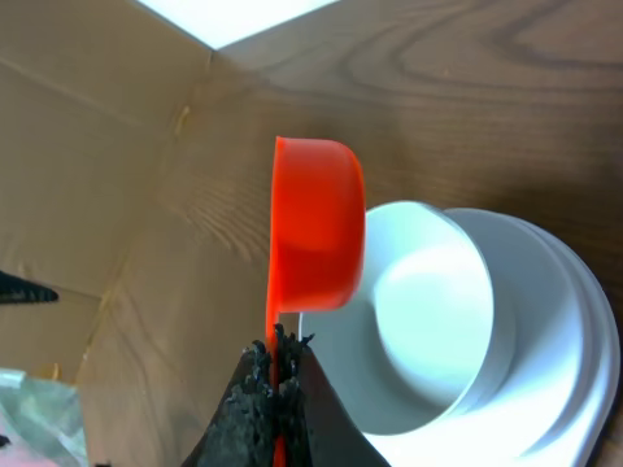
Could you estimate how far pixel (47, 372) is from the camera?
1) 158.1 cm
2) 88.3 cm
2

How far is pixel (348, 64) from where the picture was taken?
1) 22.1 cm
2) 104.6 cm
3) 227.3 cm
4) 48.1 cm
4

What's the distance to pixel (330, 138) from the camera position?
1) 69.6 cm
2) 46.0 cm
2

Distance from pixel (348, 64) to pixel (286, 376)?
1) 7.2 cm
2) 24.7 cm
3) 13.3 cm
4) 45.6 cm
4

